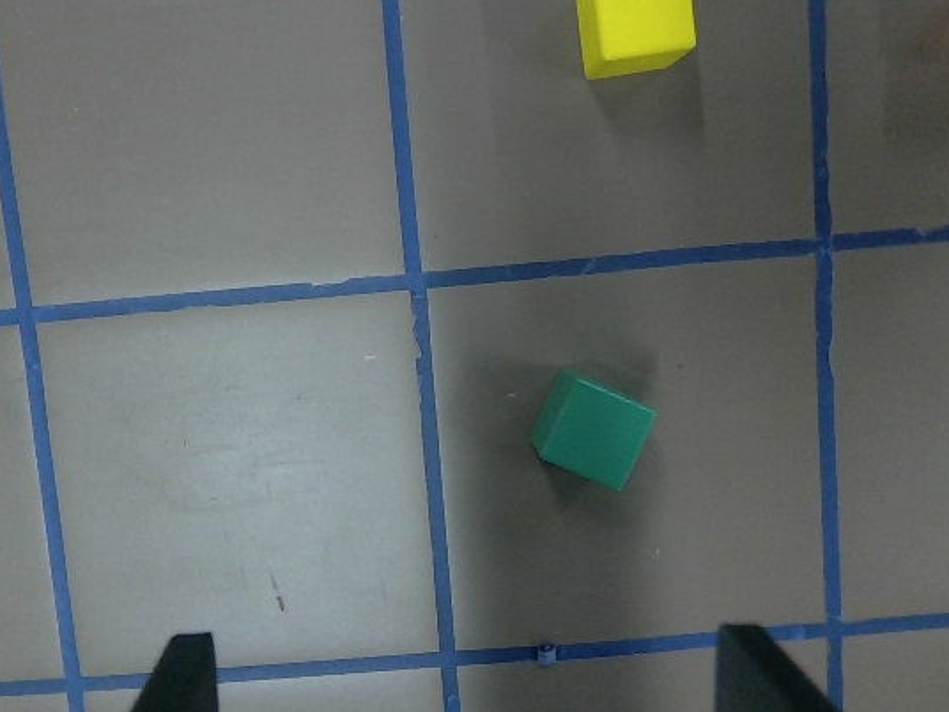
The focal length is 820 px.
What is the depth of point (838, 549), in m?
0.51
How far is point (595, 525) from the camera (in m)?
0.51
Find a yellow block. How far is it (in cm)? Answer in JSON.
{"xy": [632, 2], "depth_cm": 42.5}
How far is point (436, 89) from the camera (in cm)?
48.0
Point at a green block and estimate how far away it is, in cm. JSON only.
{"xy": [594, 429], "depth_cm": 44.8}
